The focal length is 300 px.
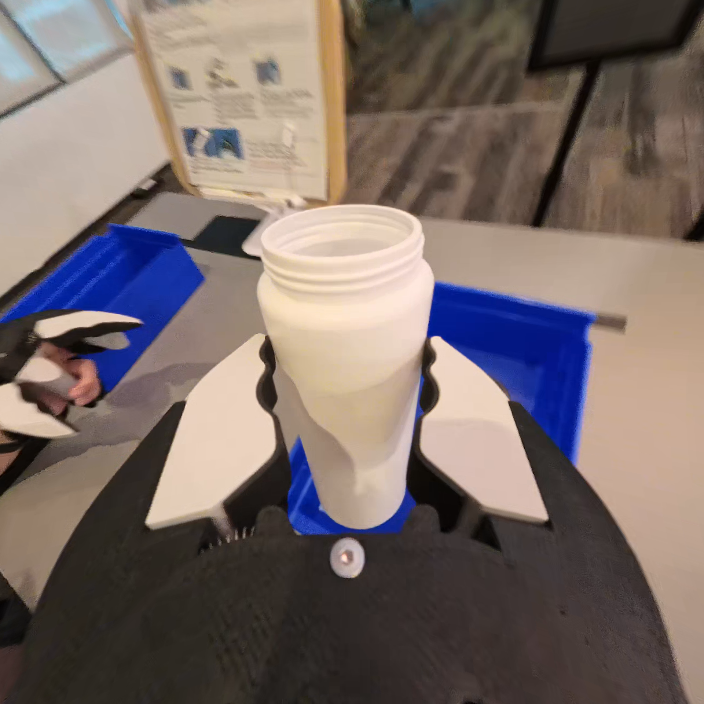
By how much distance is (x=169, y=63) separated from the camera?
0.409 meters

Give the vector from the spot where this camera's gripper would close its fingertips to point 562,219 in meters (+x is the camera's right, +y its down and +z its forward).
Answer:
(1.033, -0.643, 1.300)

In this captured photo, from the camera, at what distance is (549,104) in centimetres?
203.6

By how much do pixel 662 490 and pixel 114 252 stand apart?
0.919m

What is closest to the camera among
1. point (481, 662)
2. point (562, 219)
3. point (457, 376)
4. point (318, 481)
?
point (481, 662)

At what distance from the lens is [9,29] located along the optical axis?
6.262 ft

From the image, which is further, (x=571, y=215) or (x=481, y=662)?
(x=571, y=215)

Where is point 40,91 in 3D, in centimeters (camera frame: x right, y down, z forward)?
(-220.1, -184.4, 208.8)

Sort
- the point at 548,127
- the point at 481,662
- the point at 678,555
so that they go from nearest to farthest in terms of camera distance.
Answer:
1. the point at 481,662
2. the point at 678,555
3. the point at 548,127

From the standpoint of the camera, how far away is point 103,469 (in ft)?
1.388

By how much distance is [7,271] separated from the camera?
6.946 feet

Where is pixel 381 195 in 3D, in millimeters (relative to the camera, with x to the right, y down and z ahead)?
(186, -1000, 1884)

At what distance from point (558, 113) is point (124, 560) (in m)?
2.859

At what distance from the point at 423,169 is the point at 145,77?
1866 mm

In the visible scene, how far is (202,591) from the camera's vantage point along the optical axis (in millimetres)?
46

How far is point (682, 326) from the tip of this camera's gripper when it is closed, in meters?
0.456

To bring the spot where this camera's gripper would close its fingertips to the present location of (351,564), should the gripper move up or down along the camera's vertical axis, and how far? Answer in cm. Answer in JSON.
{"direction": "down", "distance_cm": 4.4}

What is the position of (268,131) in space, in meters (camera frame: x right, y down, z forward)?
(-0.112, -0.296, 0.397)

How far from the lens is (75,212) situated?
2358mm

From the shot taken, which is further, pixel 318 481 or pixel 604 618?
pixel 318 481

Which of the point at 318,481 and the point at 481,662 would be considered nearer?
the point at 481,662

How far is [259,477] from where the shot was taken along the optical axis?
2.67 inches

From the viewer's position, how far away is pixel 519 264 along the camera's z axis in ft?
1.506

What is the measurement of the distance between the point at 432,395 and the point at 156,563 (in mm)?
80

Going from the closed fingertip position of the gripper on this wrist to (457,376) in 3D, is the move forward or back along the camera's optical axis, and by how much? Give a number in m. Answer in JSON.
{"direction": "back", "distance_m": 0.045}

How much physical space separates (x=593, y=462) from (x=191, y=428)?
38.1 centimetres

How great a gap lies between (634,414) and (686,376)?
0.260ft
